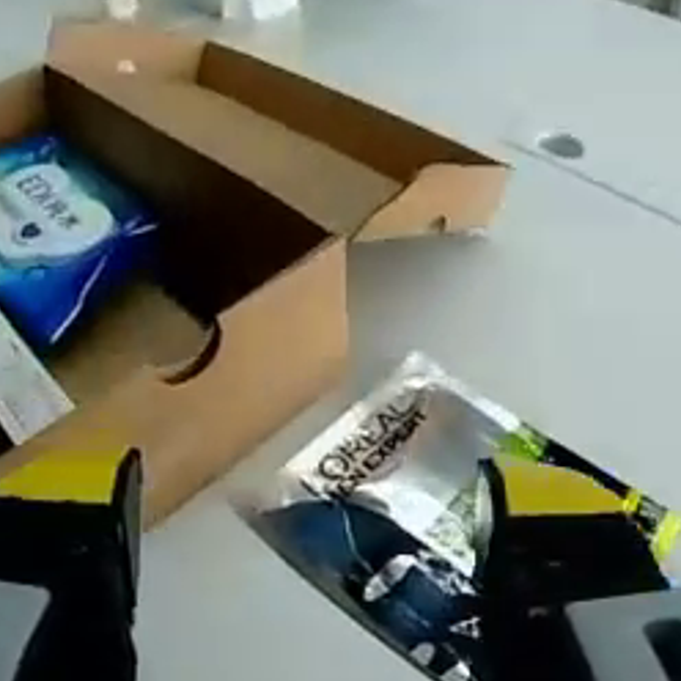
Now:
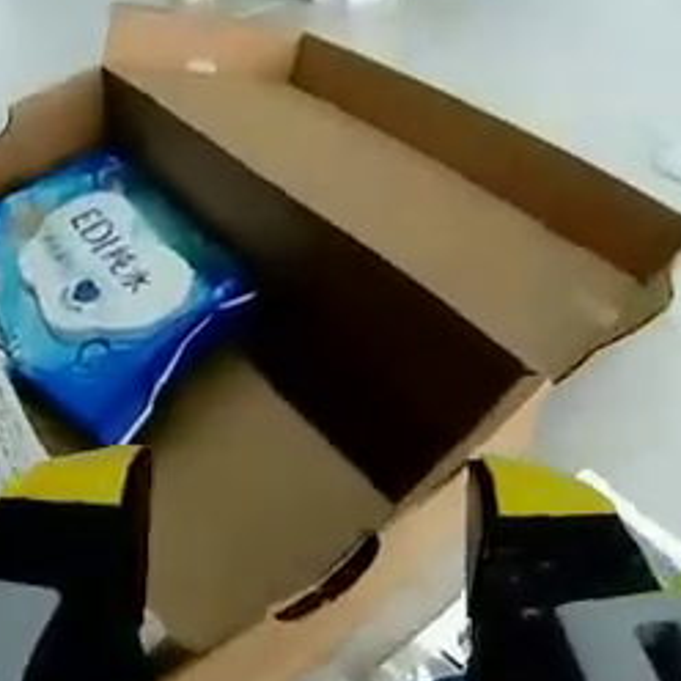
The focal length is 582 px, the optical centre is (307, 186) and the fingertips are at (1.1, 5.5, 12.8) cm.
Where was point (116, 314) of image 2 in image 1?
[53, 245]
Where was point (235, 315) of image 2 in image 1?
[143, 241]
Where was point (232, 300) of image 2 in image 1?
[139, 229]
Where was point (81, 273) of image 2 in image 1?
[26, 219]
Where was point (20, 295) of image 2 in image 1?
out of view
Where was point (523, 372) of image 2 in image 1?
[326, 235]
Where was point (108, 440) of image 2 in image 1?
[45, 336]
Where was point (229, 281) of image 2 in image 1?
[138, 217]
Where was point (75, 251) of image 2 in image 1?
[21, 204]
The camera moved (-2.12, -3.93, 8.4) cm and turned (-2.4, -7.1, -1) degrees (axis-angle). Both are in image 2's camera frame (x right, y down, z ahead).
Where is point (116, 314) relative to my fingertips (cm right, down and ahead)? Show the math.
Match in image 1: (53, 245)
Lens distortion: large, but it mostly cancels out here
Corrected for the turn = (53, 245) rotated by (2.4, 7.1, 1) degrees = (135, 215)
Shift in y = 215 − 314 = -99 px
Pixels from centre = 215 − 186 = 29 px
Depth = (focal length × move down − pixels from centre × move ahead) ÷ shift = (582 × (-3.93) − 29 × 8.4) ÷ (-99) = (-2287.26 − 243.6) ÷ (-99) = -2530.86 ÷ (-99) = 25.6 cm
Right of the camera ≈ -8.9 cm
Down from the camera ≈ 6.0 cm
From the fingertips = (right, down, depth) − fingertips = (-8.9, 6.0, 25.6) − (1.1, 5.5, 12.8) = (-10.0, 0.5, 12.8) cm
Between the fingers? no
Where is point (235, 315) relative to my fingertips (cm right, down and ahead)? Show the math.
Match in image 1: (143, 241)
Lens distortion: small
Corrected for the turn = (143, 241) rotated by (2.4, 7.1, 1) degrees = (218, 213)
Shift in y = 213 − 315 = -102 px
Pixels from centre = 213 − 186 = 27 px
Depth = (focal length × move down − pixels from centre × move ahead) ÷ shift = (582 × (-3.93) − 27 × 8.4) ÷ (-102) = (-2287.26 − 226.8) ÷ (-102) = -2514.06 ÷ (-102) = 24.6 cm
Right of the camera = (x − centre x) × depth ÷ focal length = (235 − 307) × 24.6 ÷ 582 = -3.0 cm
Down from the camera = (y − centre y) × depth ÷ focal length = (315 − 186) × 24.6 ÷ 582 = 5.5 cm
From the fingertips = (right, down, depth) − fingertips = (-3.0, 5.5, 24.6) − (1.1, 5.5, 12.8) = (-4.1, 0.0, 11.8) cm
Between the fingers? no
